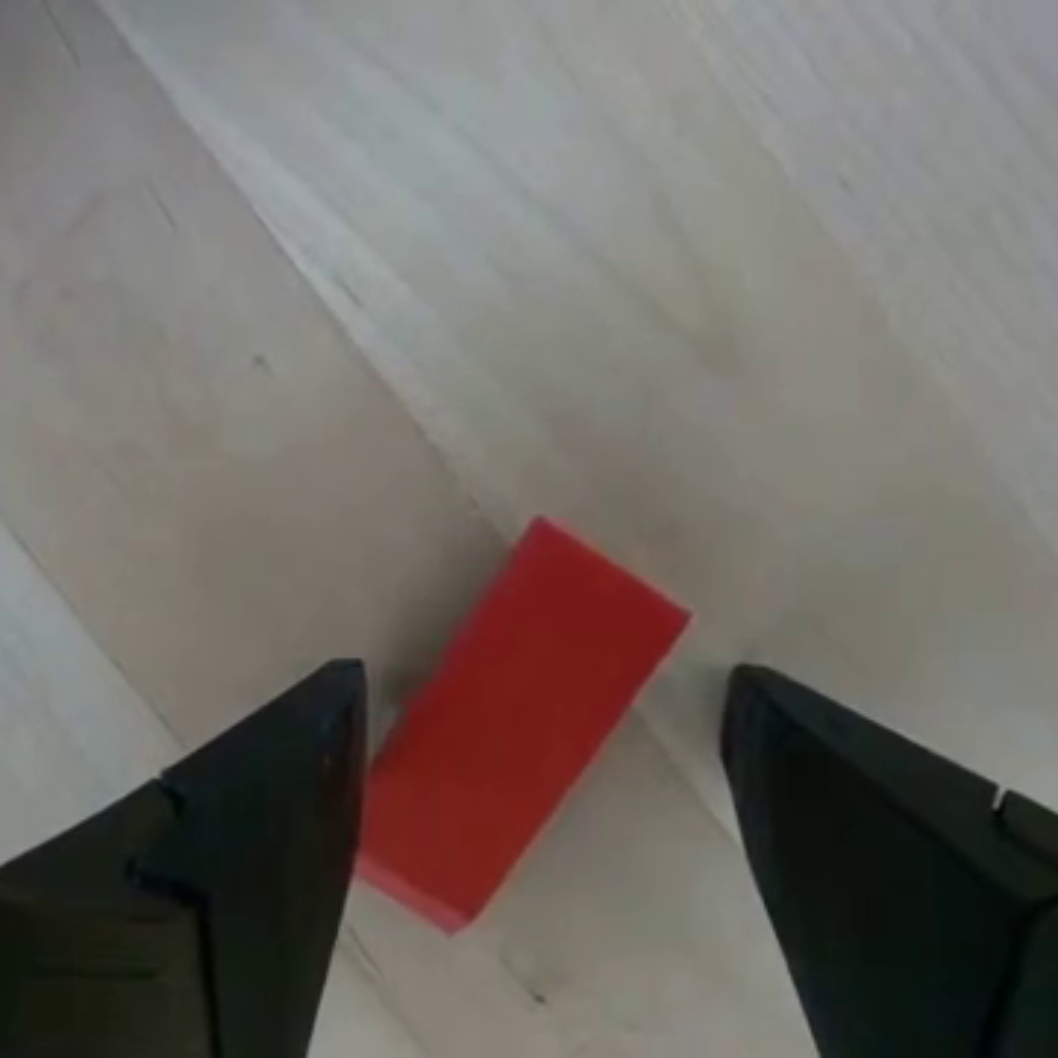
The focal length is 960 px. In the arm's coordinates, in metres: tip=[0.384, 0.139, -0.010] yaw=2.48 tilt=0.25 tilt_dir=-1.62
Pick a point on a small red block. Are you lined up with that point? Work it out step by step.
Small red block: pixel (515, 721)
Going straight down, the gripper lands at: (552, 705)
Gap right in the image ≈ -0.004 m
Gap up in the image ≈ 0.000 m
Image right, in the arm's axes = (cos(yaw), sin(yaw)) = (cos(2.48), sin(2.48)) = (-0.789, 0.614)
Image up, in the arm's axes = (-sin(yaw), cos(yaw)) = (-0.614, -0.789)
Move = gap right × image right + gap up × image up = -0.004 × (-0.789, 0.614) + 0.000 × (-0.614, -0.789) = (0.003, -0.002) m
Target = tip + move = (0.384, 0.139) + (0.003, -0.002) = (0.387, 0.137) m
Length of the move = √(0.003² + (-0.002)²) = 0.004 m
Lined up (within 0.02 m)? 0.004 < 0.02, so yes
